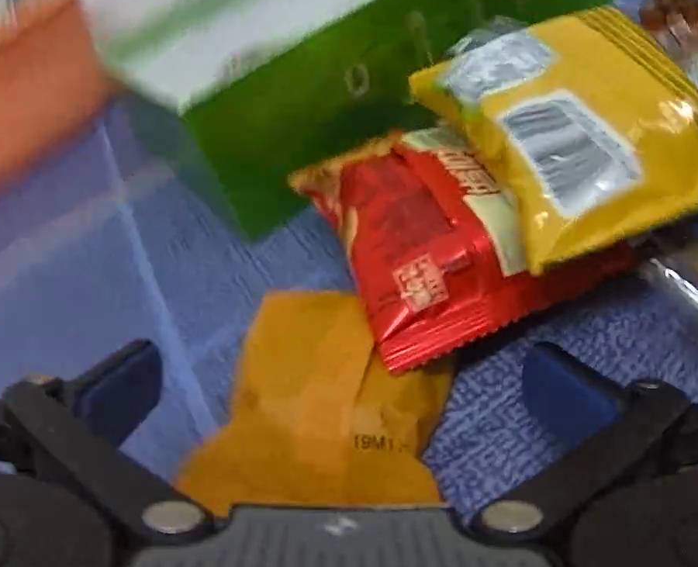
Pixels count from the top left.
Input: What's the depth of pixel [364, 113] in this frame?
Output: approximately 24.8 centimeters
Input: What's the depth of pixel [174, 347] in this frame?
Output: approximately 21.4 centimeters
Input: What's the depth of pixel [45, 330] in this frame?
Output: approximately 24.7 centimeters
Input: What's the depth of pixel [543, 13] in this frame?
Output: approximately 28.4 centimeters
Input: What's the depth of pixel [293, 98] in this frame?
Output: approximately 22.6 centimeters
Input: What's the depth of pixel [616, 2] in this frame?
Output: approximately 31.4 centimeters
